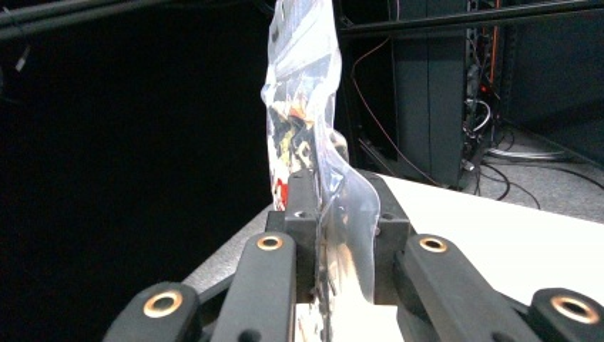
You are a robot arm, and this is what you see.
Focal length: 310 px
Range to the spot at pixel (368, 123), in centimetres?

132.7 centimetres

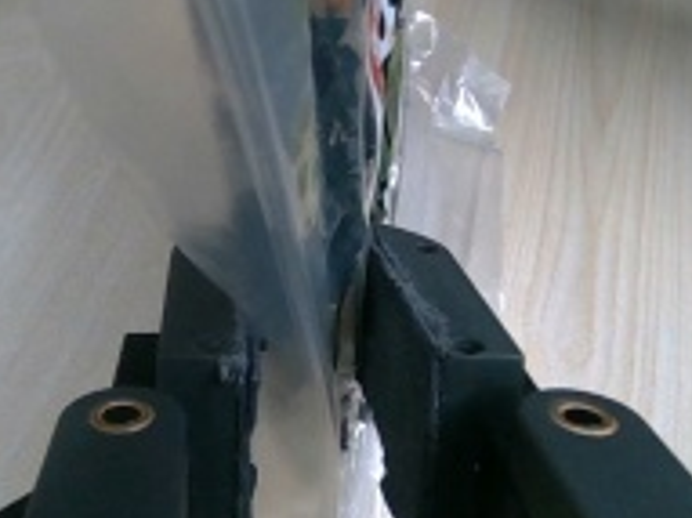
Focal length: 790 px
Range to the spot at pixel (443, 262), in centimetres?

10.0 centimetres

